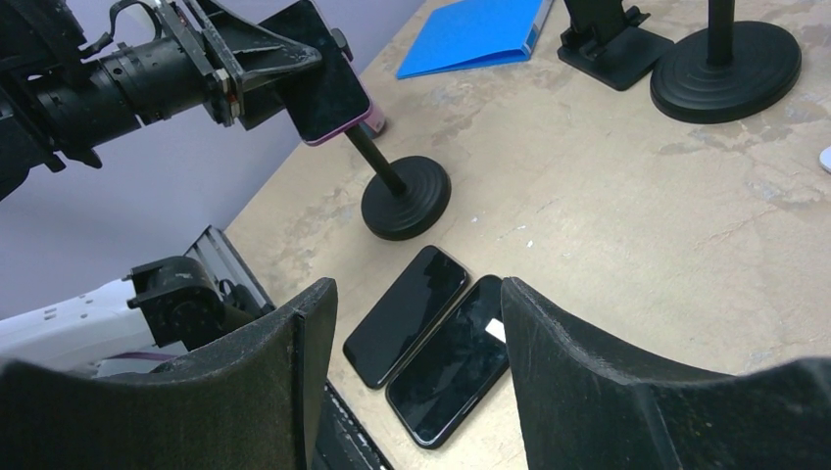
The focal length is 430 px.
Query: If the black folding stand at (610, 49) were pushed to the left in the image, would it end up nearer the photo's centre?
Result: yes
Query: If the camera pans steadily, which direction, right or left, makes the phone stand at (725, 73) drop out of view soonest?
Result: left
